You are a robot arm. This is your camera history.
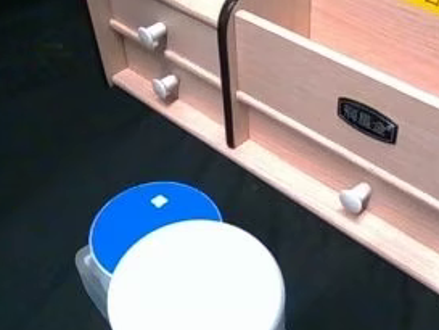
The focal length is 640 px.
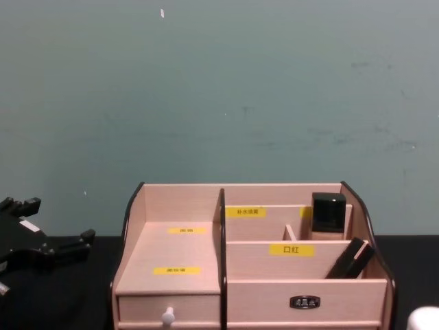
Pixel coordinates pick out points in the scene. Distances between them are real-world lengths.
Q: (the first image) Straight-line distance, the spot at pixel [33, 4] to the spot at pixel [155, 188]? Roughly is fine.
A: 30cm
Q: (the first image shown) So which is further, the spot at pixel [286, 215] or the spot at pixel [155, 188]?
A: the spot at pixel [286, 215]
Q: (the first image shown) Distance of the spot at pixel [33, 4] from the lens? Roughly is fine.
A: 50cm
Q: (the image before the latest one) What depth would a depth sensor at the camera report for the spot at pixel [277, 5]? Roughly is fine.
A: 32cm
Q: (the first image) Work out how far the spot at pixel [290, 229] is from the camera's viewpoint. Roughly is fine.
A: 32cm
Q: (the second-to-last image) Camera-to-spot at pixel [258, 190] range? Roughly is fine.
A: 34cm
